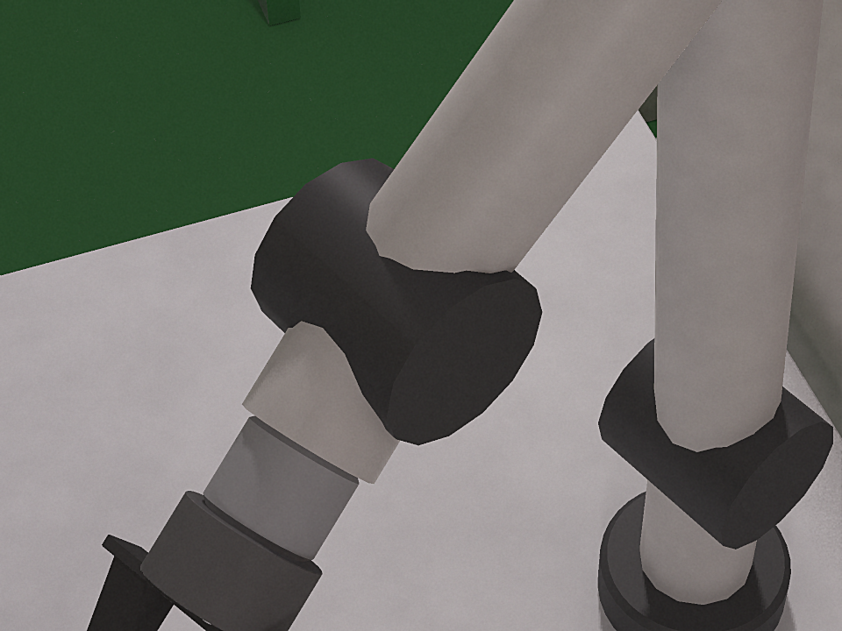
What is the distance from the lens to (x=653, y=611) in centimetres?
106.5

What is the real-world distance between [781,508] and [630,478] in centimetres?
17.9

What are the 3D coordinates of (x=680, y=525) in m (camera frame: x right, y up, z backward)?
(0.138, -0.112, -1.016)

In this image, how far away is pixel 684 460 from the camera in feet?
3.155

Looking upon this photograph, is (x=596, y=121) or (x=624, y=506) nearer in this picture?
(x=596, y=121)

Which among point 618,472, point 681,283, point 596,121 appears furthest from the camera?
point 618,472

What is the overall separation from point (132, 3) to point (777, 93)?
6.962ft

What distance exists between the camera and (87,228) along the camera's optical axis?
2.478 metres

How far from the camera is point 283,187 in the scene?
251.6 centimetres

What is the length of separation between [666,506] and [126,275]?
1.462 feet

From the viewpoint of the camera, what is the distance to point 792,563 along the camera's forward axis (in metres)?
1.124

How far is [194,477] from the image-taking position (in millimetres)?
1175

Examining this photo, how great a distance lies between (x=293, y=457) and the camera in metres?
0.762

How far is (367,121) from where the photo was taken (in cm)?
259.4

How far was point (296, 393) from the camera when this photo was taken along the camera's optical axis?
0.762 m

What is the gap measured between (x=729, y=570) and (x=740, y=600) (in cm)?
3.2

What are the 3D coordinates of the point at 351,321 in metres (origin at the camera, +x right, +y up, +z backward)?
(-0.028, -0.002, -0.753)

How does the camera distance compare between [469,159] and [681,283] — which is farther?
[681,283]

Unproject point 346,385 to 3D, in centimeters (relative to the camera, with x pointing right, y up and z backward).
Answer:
(-3.0, -2.8, -75.9)

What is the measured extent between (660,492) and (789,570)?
0.120 m

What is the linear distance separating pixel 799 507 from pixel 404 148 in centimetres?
147.1

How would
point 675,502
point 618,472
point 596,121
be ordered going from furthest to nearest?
point 618,472 → point 675,502 → point 596,121

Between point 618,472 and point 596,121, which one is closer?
point 596,121
